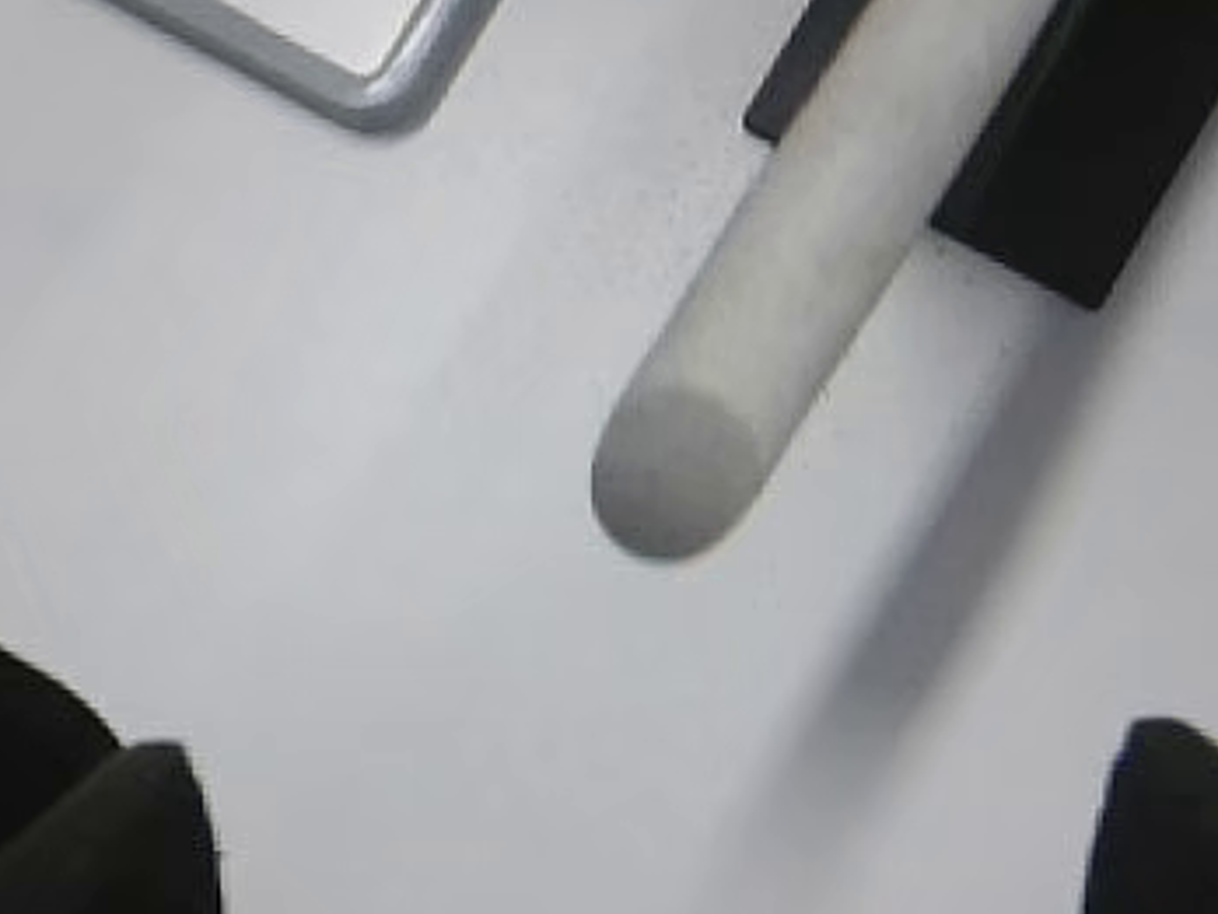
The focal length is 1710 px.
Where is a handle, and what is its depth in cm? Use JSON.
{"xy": [827, 222], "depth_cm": 18.3}
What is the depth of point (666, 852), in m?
0.320
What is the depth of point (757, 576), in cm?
32.5
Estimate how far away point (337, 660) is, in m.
0.327
